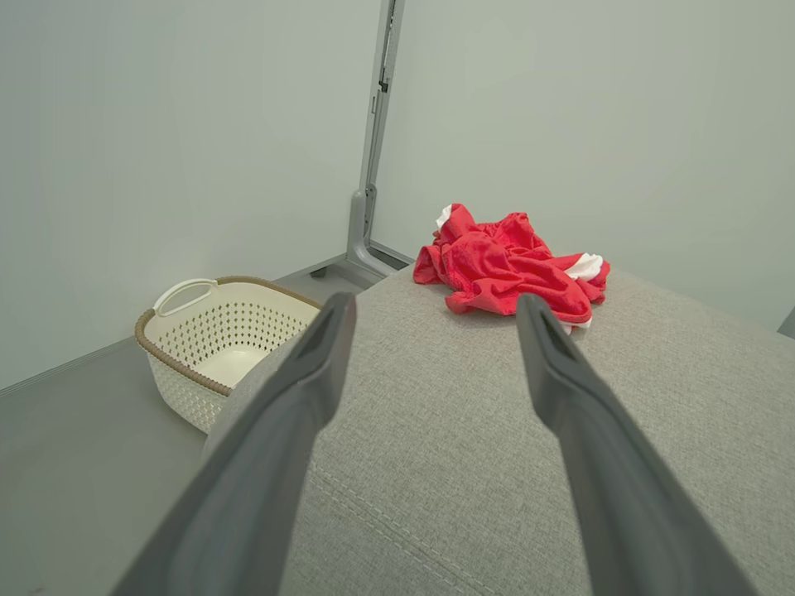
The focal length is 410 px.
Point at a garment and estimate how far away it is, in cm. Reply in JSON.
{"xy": [509, 270], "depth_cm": 39.6}
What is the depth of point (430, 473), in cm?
24.5
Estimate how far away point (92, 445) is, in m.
0.522
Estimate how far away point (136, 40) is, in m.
0.487
